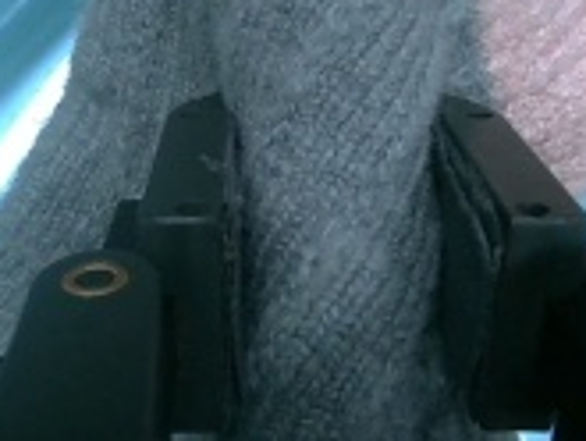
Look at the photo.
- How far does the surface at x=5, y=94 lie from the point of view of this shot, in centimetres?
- 20.2 centimetres.
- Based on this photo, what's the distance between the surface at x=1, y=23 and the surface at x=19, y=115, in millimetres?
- 25 millimetres.
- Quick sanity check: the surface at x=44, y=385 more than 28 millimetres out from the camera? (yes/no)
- Yes.
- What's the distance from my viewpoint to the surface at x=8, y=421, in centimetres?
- 5.8 centimetres.
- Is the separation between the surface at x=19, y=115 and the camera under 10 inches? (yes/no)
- Yes.
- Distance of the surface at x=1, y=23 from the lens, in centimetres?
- 20.0 centimetres.
